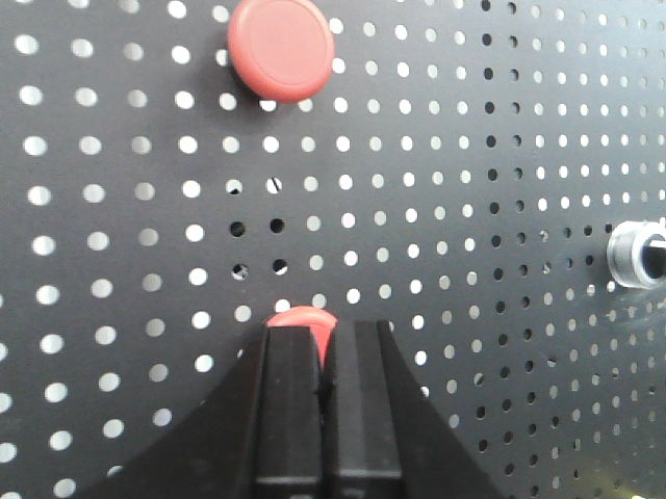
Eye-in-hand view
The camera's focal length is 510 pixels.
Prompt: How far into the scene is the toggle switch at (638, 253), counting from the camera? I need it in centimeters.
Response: That's 26.3 cm.

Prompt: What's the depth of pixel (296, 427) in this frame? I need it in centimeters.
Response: Depth: 8.3 cm.

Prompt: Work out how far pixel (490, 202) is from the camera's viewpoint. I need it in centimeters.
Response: About 23.9 cm from the camera.

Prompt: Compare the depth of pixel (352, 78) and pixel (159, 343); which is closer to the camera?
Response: Pixel (159, 343), I think.

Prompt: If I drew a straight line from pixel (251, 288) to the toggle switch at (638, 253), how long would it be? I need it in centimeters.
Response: The distance is about 20.1 cm.

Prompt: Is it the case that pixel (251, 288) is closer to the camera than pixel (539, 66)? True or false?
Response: True

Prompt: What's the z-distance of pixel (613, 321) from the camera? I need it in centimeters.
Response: Looks like 27.9 cm.

